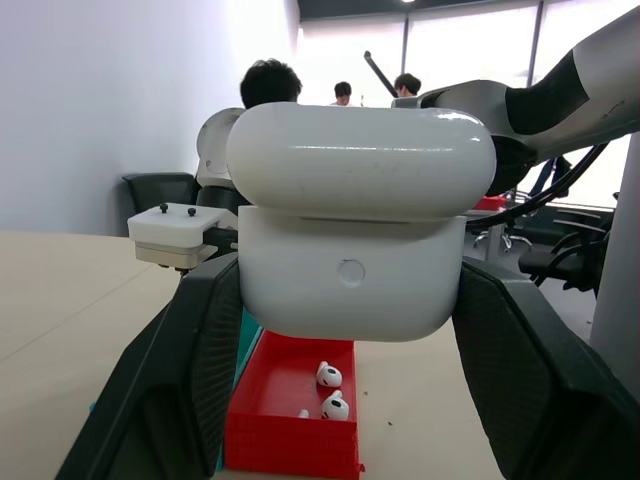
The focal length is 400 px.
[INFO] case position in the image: [354, 229]
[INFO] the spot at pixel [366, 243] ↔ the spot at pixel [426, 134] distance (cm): 2.5
